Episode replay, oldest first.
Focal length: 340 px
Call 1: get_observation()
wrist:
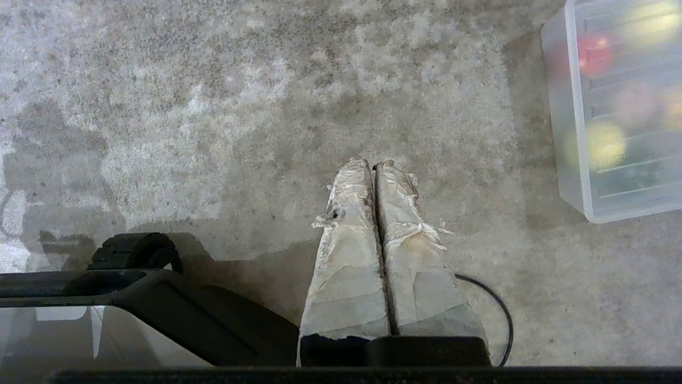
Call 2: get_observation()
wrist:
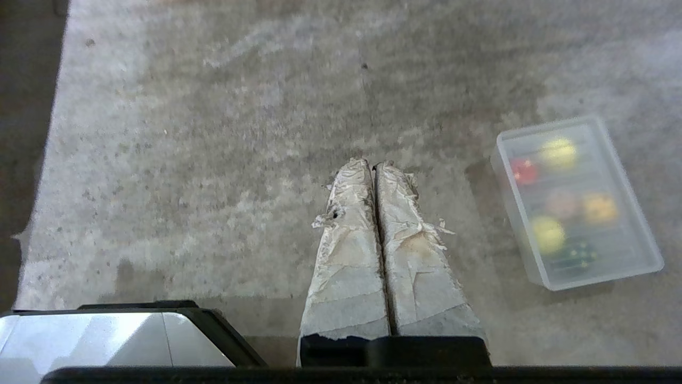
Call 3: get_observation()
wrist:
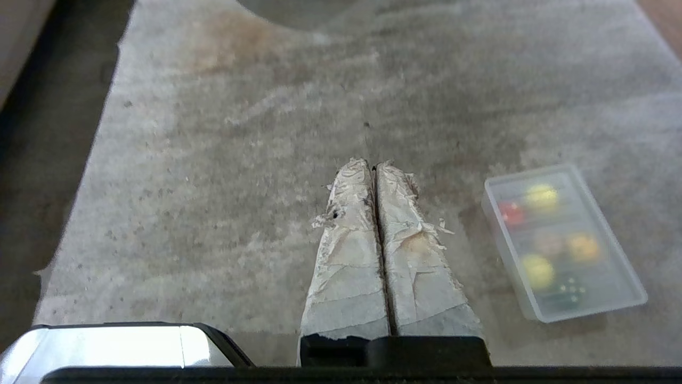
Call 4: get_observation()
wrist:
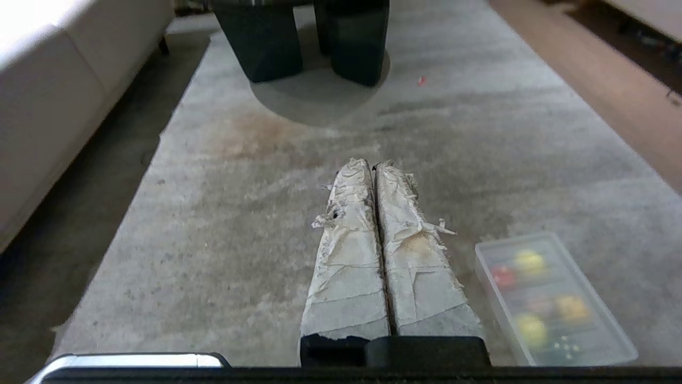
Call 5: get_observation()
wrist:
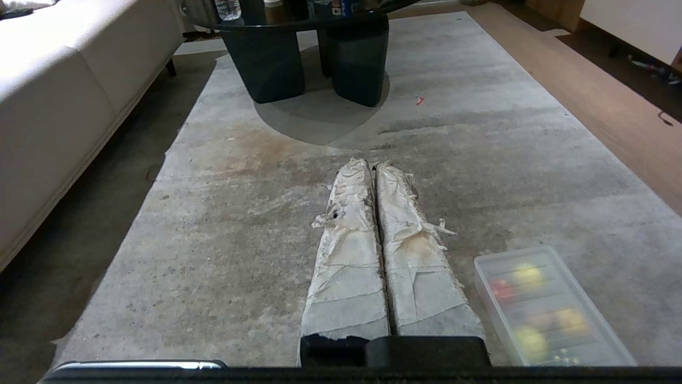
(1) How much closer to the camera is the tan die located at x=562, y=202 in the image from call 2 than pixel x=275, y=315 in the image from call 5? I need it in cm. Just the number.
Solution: 20.7
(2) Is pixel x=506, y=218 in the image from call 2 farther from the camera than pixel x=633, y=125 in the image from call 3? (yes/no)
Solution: No.
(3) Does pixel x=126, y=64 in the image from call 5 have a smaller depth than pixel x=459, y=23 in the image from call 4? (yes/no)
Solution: Yes.
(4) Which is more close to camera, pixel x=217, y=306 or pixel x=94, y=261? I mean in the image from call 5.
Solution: pixel x=217, y=306
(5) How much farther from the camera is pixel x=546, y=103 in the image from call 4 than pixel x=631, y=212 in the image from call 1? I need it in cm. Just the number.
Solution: 78.1
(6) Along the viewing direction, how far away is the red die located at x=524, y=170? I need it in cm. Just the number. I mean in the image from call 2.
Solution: 59.2
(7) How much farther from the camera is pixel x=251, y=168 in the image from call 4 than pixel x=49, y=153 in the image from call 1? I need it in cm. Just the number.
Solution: 55.8
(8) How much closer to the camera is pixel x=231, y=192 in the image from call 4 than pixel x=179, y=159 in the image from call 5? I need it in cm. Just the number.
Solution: 22.8
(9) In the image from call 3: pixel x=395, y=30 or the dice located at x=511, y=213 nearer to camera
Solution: dice located at x=511, y=213
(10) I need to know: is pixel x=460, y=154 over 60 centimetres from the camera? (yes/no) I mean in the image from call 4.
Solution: Yes.
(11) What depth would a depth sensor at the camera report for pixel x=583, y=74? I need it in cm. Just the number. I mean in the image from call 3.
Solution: 85.0
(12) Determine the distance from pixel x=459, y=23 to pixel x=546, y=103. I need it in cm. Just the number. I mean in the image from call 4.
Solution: 73.6
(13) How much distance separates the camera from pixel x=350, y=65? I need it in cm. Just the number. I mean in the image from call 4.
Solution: 132.9
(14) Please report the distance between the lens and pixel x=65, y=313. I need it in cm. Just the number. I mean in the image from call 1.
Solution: 29.0
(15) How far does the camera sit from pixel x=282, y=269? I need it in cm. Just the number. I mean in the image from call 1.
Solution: 54.0
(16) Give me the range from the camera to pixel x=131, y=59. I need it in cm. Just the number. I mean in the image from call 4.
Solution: 129.6
